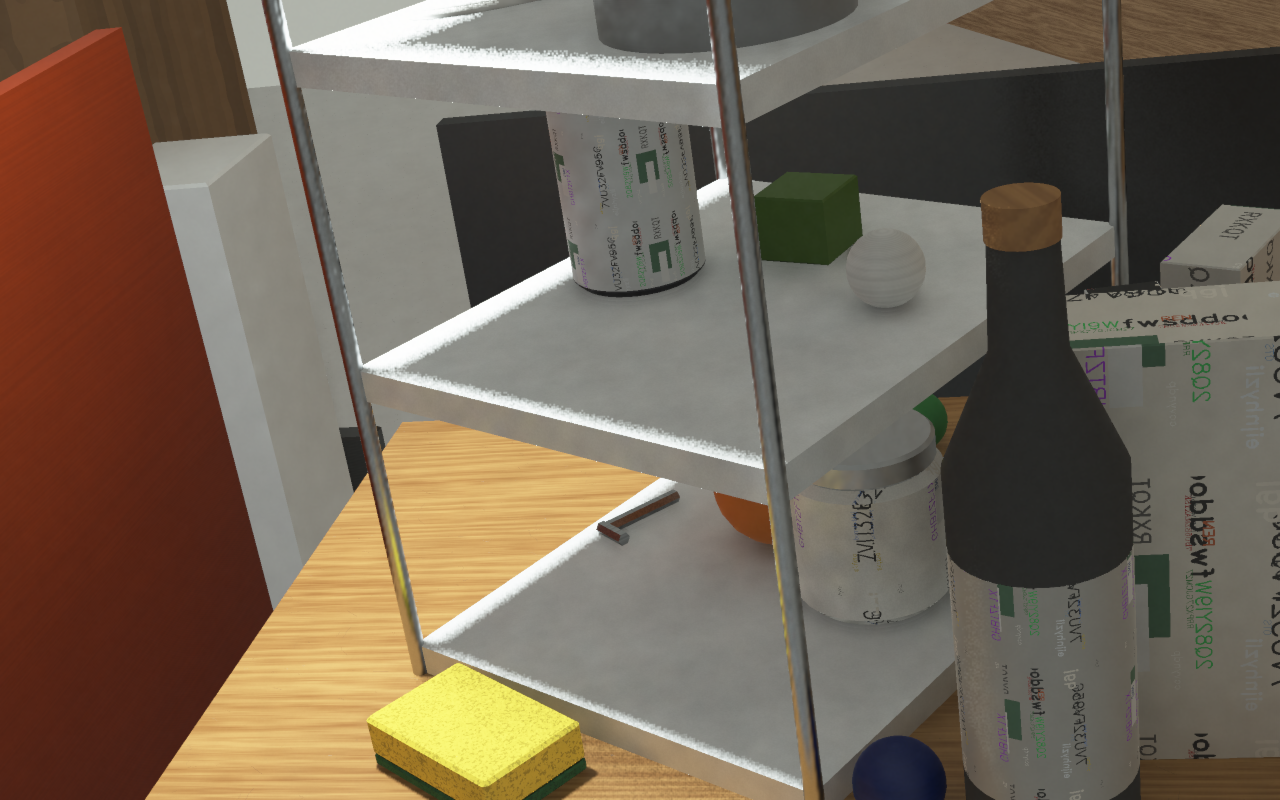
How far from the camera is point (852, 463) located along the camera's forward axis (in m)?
0.91

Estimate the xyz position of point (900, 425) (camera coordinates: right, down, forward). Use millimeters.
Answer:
(137, 13, 943)

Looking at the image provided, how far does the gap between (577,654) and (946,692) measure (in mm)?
197

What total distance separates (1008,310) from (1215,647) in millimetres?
224

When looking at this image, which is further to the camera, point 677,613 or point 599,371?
point 677,613

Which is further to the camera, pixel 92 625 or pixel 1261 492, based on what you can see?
pixel 92 625

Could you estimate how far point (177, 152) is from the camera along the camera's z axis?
2188mm

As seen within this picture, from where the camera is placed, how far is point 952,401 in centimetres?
122.0

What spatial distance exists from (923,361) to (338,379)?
106.95 inches

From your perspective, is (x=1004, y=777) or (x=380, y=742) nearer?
(x=1004, y=777)

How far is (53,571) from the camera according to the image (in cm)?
112.0

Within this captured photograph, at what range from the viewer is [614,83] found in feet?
2.38

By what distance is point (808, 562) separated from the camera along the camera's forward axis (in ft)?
3.11

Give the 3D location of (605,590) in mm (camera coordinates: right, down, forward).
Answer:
(-20, 108, 1020)

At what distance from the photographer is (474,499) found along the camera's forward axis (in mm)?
1186

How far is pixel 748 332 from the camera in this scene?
0.73 m

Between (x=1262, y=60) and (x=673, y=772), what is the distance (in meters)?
0.75

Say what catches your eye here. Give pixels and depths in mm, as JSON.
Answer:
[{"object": "ball", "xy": [885, 268], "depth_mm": 878}, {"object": "block", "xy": [808, 217], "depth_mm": 960}]
